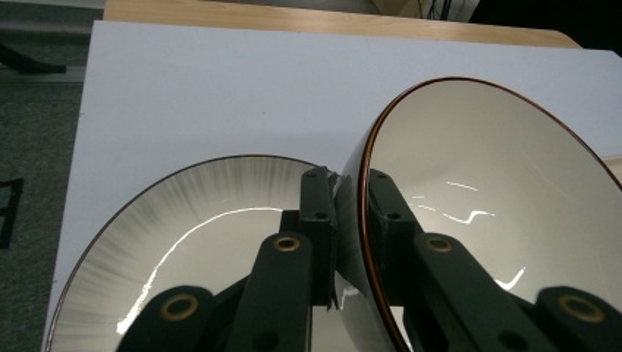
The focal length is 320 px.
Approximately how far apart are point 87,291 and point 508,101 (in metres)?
0.192

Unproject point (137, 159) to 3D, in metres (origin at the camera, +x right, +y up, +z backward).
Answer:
(-0.120, 0.012, -0.219)

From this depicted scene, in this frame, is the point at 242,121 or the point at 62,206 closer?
the point at 242,121

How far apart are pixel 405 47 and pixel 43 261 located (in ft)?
2.864

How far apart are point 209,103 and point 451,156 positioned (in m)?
0.205

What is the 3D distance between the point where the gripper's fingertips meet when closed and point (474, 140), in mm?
58

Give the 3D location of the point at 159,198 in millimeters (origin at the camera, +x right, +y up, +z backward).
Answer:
(-85, -13, -177)

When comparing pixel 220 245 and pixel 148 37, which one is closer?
pixel 220 245

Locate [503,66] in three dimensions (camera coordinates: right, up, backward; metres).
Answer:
(0.263, 0.150, -0.432)

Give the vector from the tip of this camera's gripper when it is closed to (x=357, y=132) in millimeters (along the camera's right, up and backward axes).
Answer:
(31, 46, -172)

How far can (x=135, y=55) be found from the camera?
0.920 ft

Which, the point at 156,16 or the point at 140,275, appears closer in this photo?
the point at 140,275

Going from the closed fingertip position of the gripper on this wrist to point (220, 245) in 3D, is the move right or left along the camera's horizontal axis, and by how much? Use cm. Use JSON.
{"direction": "left", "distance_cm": 6.4}

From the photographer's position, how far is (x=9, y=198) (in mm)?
781

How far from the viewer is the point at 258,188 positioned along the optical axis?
20.9 centimetres

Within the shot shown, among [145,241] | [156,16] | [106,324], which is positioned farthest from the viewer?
[156,16]

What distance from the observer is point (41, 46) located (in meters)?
1.077

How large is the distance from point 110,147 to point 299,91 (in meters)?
0.164

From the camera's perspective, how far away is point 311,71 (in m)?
0.326

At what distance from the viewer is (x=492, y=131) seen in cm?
11.9

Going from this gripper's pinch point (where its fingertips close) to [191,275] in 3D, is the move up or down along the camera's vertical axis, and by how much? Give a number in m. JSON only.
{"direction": "down", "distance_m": 0.048}

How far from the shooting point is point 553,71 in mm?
461

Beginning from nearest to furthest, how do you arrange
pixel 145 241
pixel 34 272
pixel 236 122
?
pixel 145 241, pixel 236 122, pixel 34 272

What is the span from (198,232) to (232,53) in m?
0.197

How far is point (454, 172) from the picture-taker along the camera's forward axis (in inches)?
5.17

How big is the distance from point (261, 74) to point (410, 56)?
19.4 cm

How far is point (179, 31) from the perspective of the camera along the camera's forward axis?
1.033ft
